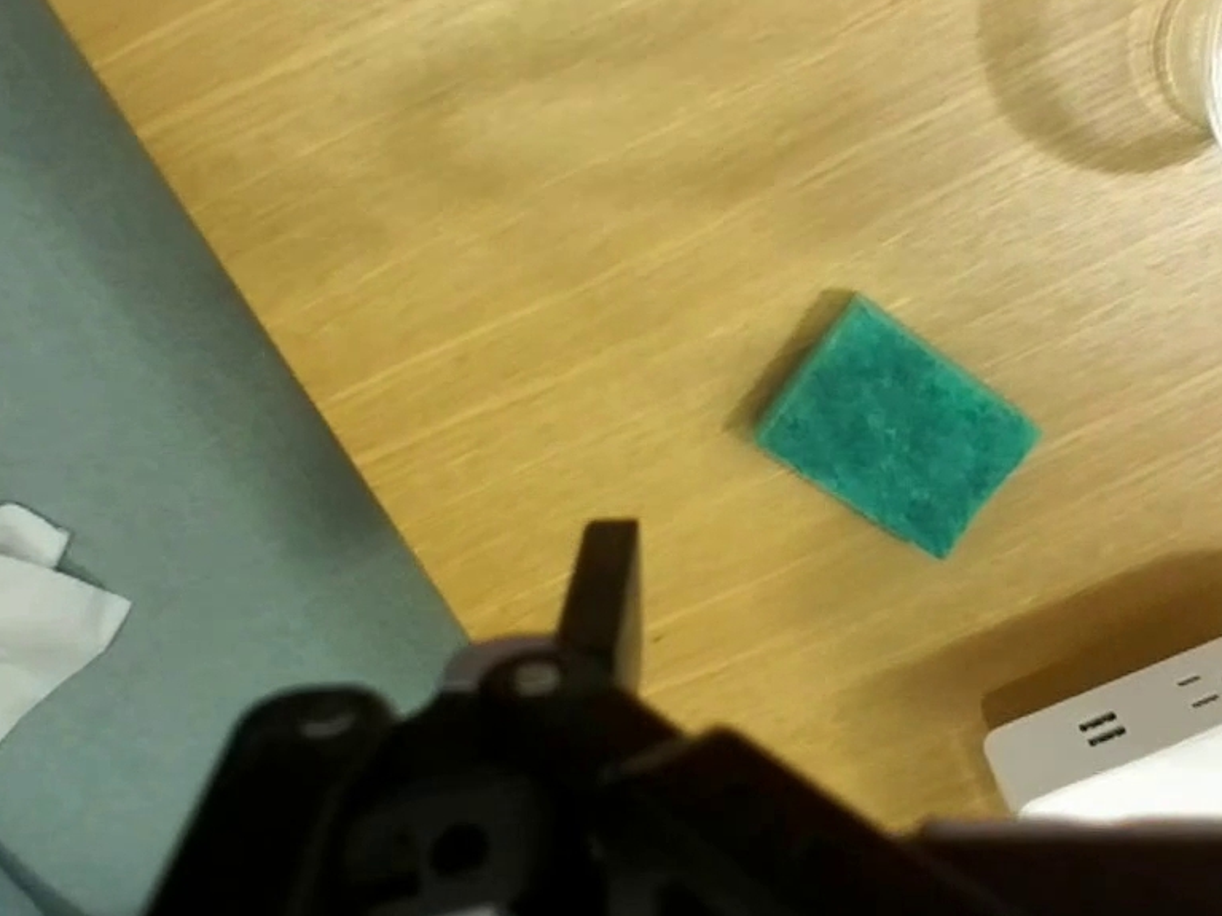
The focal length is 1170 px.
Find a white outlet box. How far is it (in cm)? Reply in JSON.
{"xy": [1186, 752], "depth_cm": 38.6}
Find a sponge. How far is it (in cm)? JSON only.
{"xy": [899, 430], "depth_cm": 40.6}
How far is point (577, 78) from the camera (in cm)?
37.7
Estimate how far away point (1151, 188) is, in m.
0.401
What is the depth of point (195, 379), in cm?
66.2
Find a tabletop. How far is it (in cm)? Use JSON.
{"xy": [389, 222], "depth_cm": 38.7}
